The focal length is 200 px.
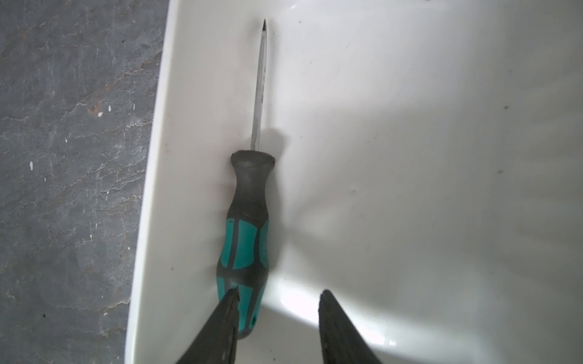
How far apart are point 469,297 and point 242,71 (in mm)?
160

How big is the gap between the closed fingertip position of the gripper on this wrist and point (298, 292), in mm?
34

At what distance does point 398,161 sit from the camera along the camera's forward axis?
11.0 cm

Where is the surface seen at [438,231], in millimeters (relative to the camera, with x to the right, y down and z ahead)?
(78, 23, 103)

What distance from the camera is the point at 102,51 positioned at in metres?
0.196

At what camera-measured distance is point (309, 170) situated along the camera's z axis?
125mm

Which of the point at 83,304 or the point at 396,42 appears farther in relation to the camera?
the point at 83,304

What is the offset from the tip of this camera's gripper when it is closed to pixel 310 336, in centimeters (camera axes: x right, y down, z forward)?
(1.5, 3.6, 2.7)

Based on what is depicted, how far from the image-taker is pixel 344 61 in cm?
12.0

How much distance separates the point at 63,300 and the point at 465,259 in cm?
33.9

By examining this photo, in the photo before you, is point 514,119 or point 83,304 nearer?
point 514,119

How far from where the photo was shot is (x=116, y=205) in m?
0.184

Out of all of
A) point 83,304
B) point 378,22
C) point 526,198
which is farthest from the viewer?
point 83,304

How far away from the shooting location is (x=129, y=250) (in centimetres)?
17.7

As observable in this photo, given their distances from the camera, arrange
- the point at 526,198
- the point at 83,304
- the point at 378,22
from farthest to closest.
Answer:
the point at 83,304, the point at 378,22, the point at 526,198

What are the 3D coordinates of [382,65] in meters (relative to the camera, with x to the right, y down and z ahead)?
(0.054, -0.061, 0.113)

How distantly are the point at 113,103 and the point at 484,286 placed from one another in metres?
0.293

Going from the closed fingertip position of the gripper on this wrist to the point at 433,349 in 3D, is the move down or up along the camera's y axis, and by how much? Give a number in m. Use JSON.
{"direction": "down", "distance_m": 0.029}

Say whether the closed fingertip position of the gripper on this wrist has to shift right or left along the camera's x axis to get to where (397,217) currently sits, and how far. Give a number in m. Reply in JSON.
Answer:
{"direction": "right", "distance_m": 0.060}

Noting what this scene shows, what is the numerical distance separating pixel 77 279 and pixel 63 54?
0.219 m

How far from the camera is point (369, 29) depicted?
116 millimetres

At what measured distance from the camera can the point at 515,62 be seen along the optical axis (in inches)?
3.74

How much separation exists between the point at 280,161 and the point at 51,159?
264 millimetres

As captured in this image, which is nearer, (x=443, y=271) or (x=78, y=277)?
(x=443, y=271)

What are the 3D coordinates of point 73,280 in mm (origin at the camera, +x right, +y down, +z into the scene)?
(-209, 91, 201)

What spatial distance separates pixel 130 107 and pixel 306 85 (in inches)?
6.31

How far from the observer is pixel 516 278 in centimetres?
9.3
